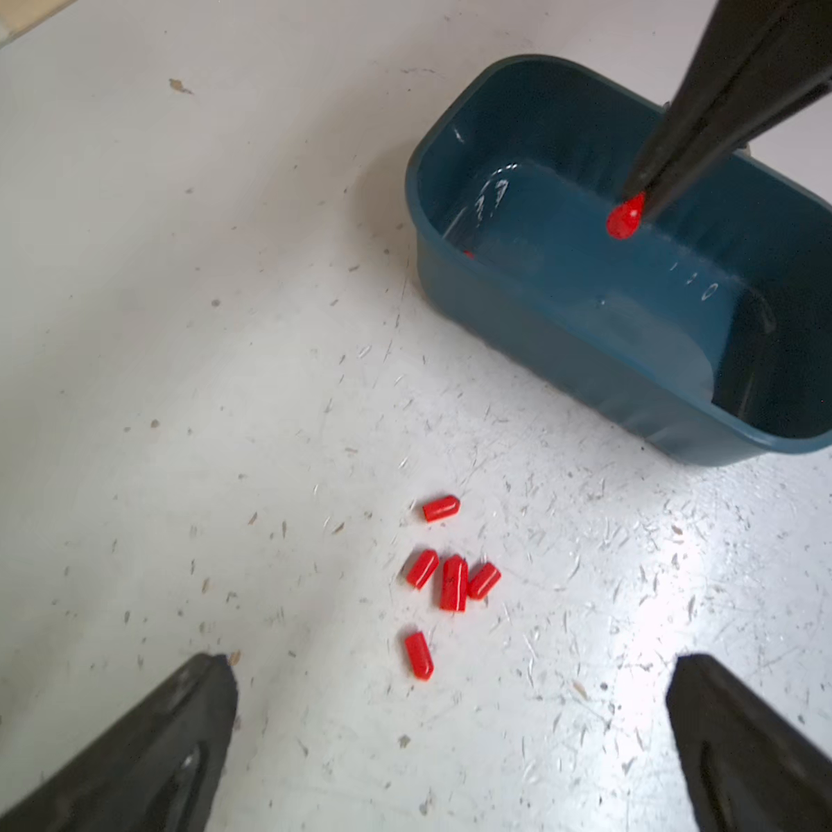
Project the fingertip-to-teal storage box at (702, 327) vector onto the approach axis: how long is it (inches)? 9.0 in
For the next grasp on the teal storage box, shift left or shift right? right
